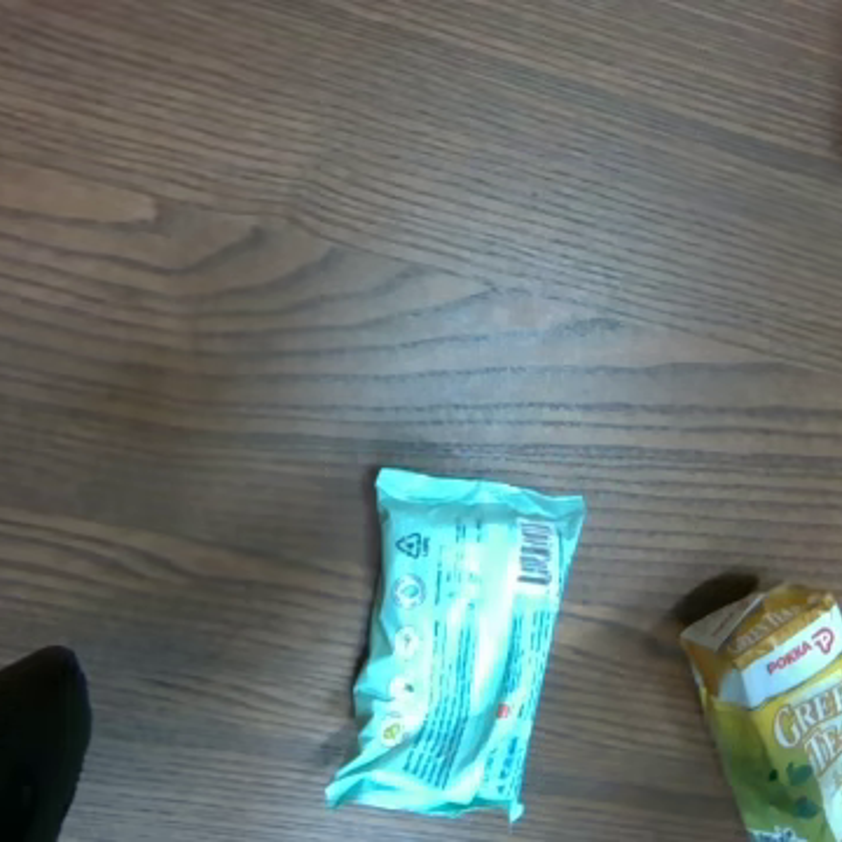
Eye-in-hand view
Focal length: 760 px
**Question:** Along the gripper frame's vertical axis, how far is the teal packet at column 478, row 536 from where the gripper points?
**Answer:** down by 0.092 meters

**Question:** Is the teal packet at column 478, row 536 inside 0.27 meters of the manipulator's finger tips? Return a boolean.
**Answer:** true

